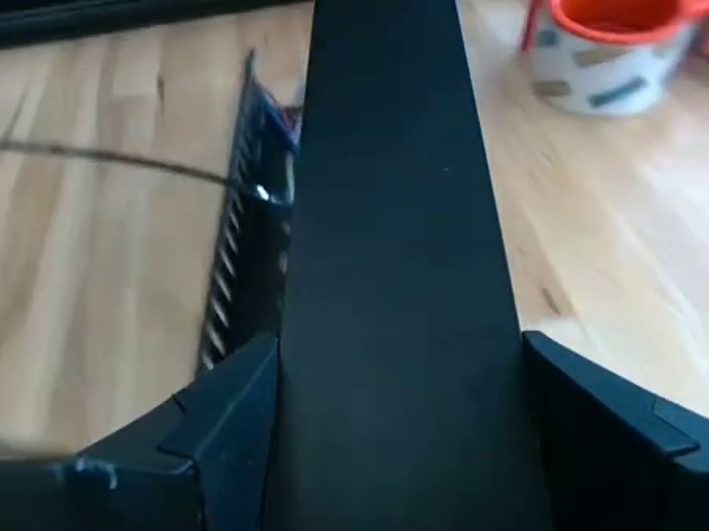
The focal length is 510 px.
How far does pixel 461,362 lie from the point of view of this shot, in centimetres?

roughly 9 cm

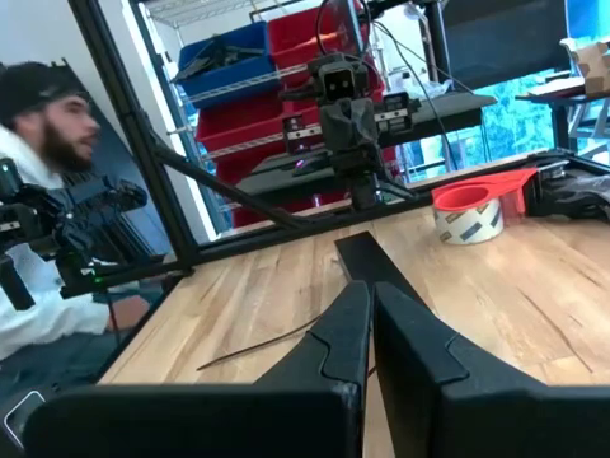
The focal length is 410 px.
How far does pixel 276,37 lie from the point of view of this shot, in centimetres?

roughly 220 cm

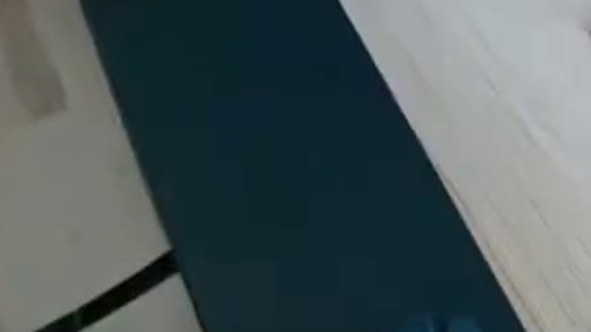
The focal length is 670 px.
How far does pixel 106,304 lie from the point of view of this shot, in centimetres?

roughly 15 cm

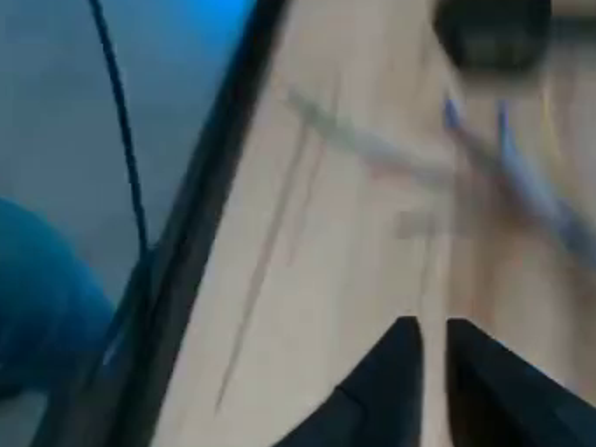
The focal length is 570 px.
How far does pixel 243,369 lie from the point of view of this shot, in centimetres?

roughly 20 cm

